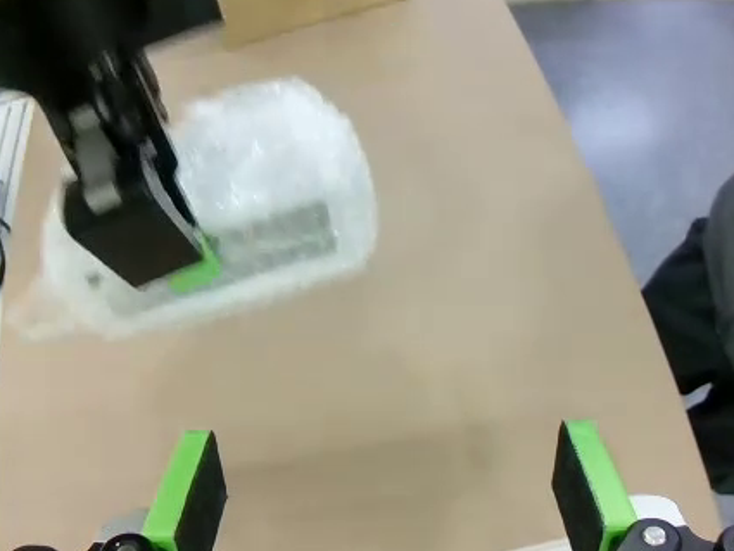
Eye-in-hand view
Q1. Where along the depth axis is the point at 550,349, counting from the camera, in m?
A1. approximately 0.51 m

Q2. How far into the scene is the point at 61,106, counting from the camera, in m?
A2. approximately 0.16 m

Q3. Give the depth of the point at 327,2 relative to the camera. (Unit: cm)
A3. approximately 70 cm

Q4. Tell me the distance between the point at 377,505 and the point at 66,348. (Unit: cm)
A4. approximately 31 cm

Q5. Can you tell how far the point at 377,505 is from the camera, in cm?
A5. approximately 45 cm

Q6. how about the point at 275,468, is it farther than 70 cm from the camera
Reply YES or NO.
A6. NO

